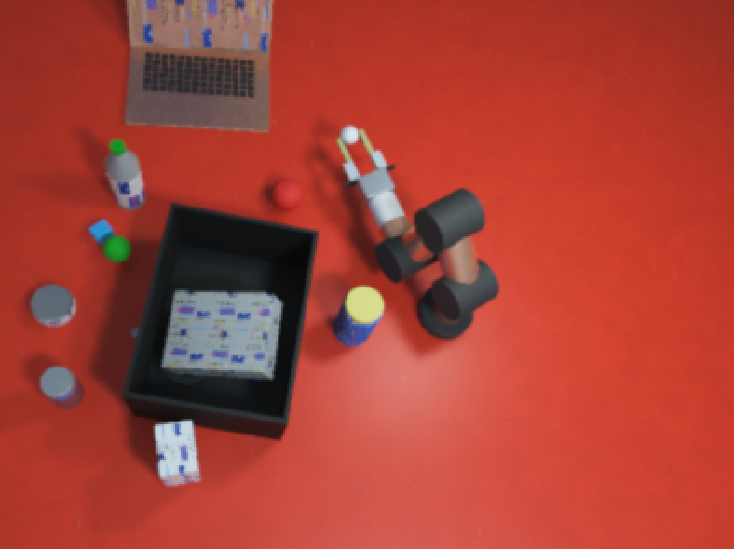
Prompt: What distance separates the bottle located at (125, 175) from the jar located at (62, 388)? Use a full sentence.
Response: The distance separating the bottle located at (125, 175) and the jar located at (62, 388) is roughly 1.5 ft.

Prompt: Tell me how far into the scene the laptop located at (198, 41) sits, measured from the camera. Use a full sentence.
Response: From the lens, the laptop located at (198, 41) is about 5.5 ft away.

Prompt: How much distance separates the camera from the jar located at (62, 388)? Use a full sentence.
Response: Seen from the camera, the jar located at (62, 388) lies at a depth of 3.9 ft.

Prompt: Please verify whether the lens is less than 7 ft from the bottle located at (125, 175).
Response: yes

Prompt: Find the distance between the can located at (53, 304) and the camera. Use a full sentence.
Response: The distance between the lens and the can located at (53, 304) is 4.3 ft.

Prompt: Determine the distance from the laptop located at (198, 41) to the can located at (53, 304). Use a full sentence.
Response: The can located at (53, 304) lies at a distance from the laptop located at (198, 41) of about 2.5 ft.

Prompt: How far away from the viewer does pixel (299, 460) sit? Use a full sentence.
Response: From the viewpoint of this photo, pixel (299, 460) is 4.4 ft away.

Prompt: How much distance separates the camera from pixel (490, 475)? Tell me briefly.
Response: The distance from the camera to pixel (490, 475) is 4.6 ft.

